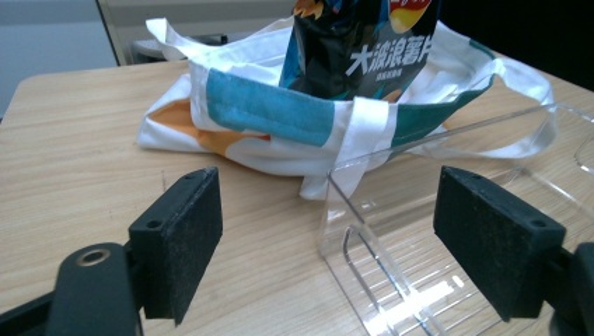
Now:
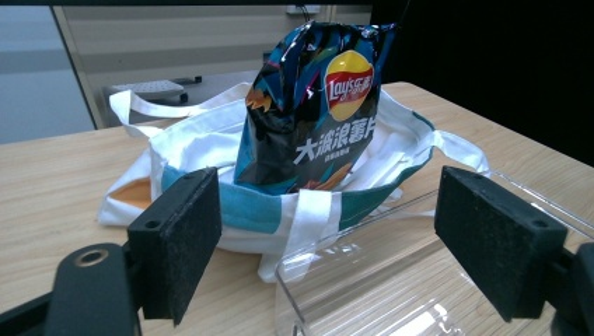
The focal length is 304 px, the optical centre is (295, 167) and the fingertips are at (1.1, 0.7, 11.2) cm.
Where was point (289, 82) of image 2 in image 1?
out of view
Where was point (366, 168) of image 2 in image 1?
[415, 99]
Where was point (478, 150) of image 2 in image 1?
[545, 81]
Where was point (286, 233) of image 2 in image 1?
[337, 145]
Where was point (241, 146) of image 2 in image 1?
[284, 67]
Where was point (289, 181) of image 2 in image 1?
[339, 96]
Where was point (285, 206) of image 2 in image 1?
[337, 114]
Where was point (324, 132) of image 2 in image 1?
[381, 41]
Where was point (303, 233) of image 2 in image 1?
[357, 141]
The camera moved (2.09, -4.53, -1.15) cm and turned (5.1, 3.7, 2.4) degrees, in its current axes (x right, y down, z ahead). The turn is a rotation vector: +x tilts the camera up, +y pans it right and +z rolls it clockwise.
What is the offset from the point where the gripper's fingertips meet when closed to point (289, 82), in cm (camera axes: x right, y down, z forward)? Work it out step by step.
Same point in image 1: out of view, so can't triangulate
Estimated depth ≈ 21.1 cm
Right of the camera = (x − centre x) × depth ÷ focal length = (289 − 295) × 21.1 ÷ 304 = -0.4 cm
Down from the camera = (y − centre y) × depth ÷ focal length = (82 − 167) × 21.1 ÷ 304 = -5.9 cm
From the fingertips = (right, down, depth) − fingertips = (-0.4, -5.9, 21.1) − (1.1, 0.7, 11.2) = (-1.5, -6.6, 9.9) cm
If I closed now, would that point be between the fingertips? no
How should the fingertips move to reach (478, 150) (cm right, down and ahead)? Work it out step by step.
Same point in image 1: (545, 81)
Lens distortion: small
Corrected for the turn = (545, 81) rotated by (-5.1, -3.7, -2.4) degrees = (506, 104)
Shift in y = 104 − 150 = -46 px
Pixels from centre = 104 − 167 = -63 px
Depth = (focal length × move down − pixels from centre × move ahead) ÷ shift = (304 × (-4.53) − (-63) × (-1.15)) ÷ (-46) = (-1377.12 − 72.45) ÷ (-46) = -1449.57 ÷ (-46) = 31.5 cm
Right of the camera = (x − centre x) × depth ÷ focal length = (478 − 295) × 31.5 ÷ 304 = 19.0 cm
Down from the camera = (y − centre y) × depth ÷ focal length = (150 − 167) × 31.5 ÷ 304 = -1.8 cm
From the fingertips = (right, down, depth) − fingertips = (19.0, -1.8, 31.5) − (1.1, 0.7, 11.2) = (17.9, -2.5, 20.3) cm
If I closed now, would that point be between the fingertips? no
